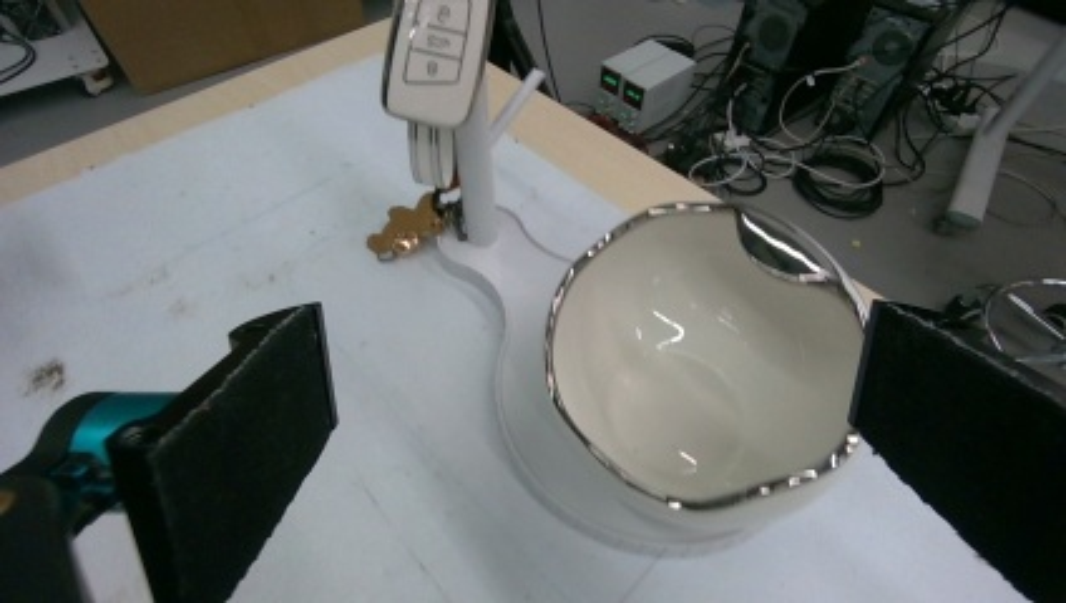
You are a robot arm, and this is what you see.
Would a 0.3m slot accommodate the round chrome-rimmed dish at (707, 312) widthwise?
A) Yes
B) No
A
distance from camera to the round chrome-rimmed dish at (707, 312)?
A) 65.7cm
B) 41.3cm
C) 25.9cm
C
